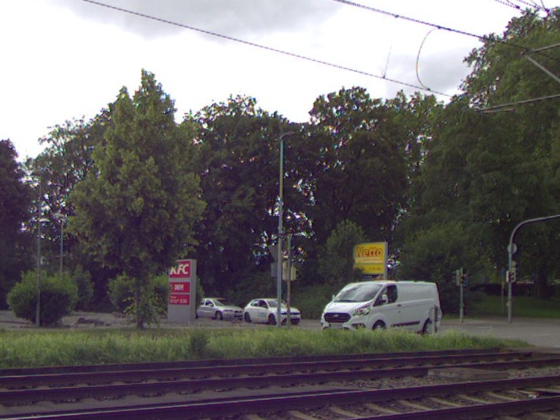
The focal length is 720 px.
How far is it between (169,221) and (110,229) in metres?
2.14

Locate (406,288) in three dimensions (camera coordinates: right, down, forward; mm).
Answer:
(4222, 2619, 25788)

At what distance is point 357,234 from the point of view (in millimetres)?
50091

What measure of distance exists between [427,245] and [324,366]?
36.6 m

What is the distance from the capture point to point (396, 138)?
78067mm

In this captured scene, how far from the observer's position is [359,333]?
17.2 meters

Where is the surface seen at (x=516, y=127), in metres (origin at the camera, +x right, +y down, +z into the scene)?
(20.62, -6.86, 70.43)

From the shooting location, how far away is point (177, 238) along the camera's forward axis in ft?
88.1

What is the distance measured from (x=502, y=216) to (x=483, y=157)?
561cm

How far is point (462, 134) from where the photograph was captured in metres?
56.0

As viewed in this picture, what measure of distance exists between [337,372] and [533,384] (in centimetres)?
300

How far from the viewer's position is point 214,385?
10.9 m

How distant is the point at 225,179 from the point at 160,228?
33.6 metres

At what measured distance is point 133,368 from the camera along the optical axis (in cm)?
1152

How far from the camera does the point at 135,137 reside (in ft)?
85.3

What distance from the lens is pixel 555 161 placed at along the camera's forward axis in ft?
200

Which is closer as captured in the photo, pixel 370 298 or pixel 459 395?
pixel 459 395

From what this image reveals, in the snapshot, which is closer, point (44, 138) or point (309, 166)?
point (309, 166)

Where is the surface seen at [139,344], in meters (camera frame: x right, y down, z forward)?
(-2.62, 2.41, 13.11)

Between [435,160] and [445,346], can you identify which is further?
[435,160]

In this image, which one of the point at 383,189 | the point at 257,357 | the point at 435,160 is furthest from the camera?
the point at 383,189

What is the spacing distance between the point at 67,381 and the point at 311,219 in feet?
160

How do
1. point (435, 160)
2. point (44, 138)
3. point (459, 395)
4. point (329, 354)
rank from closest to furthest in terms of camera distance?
1. point (459, 395)
2. point (329, 354)
3. point (435, 160)
4. point (44, 138)
